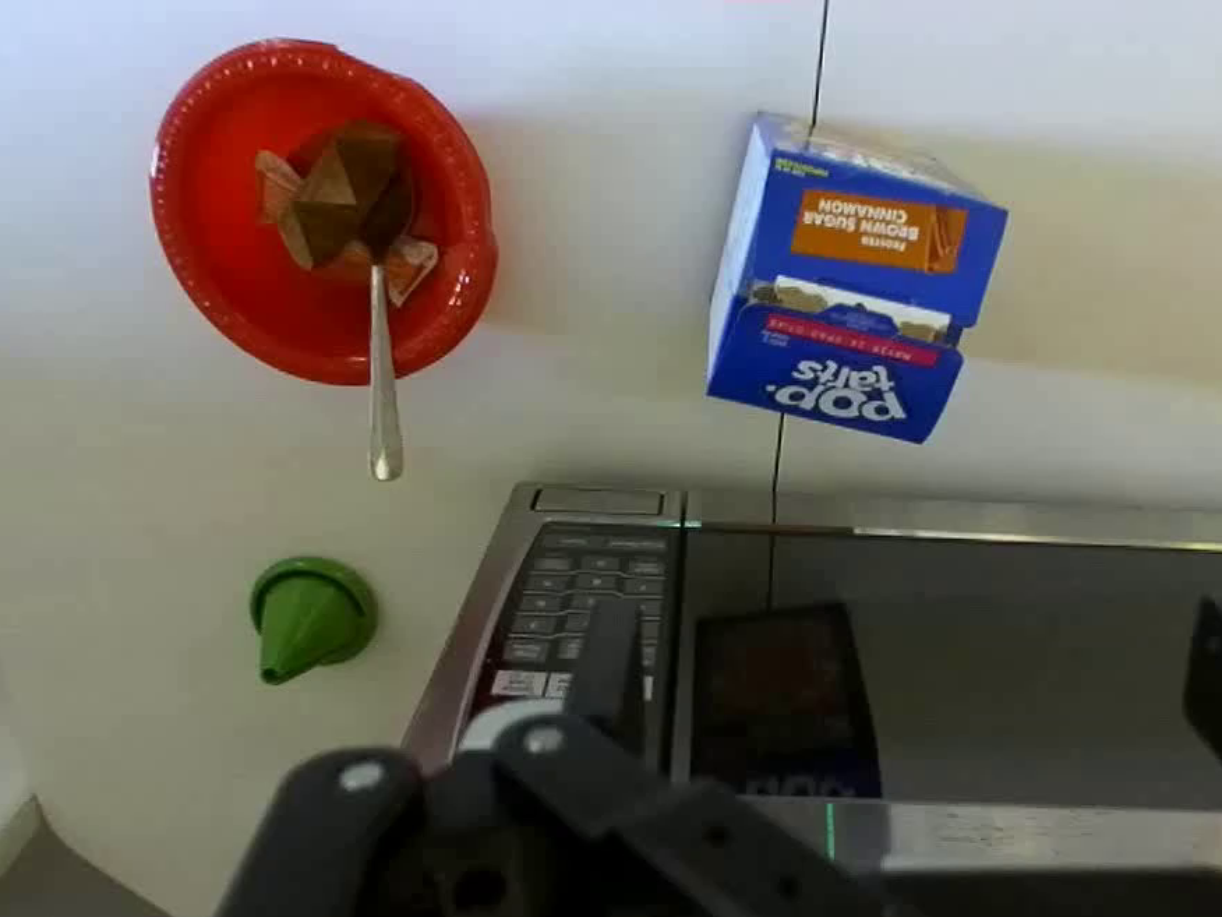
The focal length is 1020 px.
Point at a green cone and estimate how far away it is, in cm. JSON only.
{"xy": [314, 620], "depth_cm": 57.2}
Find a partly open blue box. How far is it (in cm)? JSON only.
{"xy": [861, 274], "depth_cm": 37.3}
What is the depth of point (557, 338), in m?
0.531
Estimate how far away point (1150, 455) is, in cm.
56.4
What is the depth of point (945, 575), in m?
0.499
